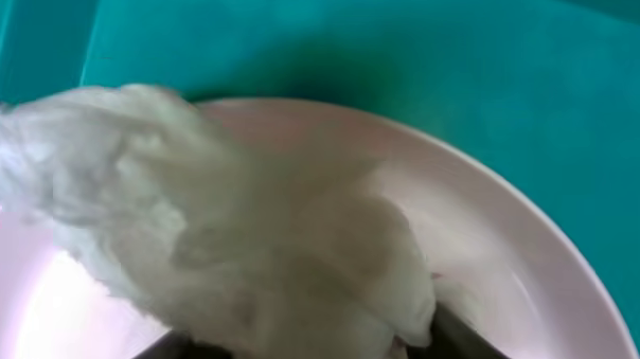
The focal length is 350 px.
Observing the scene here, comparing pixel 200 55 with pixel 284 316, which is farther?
pixel 200 55

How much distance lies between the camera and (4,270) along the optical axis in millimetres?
91

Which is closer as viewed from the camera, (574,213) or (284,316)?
(284,316)

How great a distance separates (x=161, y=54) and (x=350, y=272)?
3.07 inches

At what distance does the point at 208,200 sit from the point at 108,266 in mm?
28

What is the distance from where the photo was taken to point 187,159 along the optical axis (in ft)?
0.262

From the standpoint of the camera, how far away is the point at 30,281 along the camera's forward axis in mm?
95

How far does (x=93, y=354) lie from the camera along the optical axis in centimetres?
10.2

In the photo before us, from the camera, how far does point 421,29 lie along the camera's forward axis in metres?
0.091

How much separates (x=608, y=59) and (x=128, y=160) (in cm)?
12.2

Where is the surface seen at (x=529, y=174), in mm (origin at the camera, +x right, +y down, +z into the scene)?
(57, -1, 93)

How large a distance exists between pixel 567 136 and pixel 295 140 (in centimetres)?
7.3

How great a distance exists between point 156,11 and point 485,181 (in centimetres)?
9.9

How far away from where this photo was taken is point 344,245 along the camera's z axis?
0.078m

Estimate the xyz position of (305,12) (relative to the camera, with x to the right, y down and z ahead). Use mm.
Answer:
(-4, -45, 93)

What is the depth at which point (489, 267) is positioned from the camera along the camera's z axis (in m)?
0.088

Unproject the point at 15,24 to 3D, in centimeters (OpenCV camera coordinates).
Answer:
(-8.0, -4.1, 9.0)

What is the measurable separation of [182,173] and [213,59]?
0.036 metres

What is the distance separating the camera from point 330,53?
9.3cm

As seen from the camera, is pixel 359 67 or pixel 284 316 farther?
pixel 359 67

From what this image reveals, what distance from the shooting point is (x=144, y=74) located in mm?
97
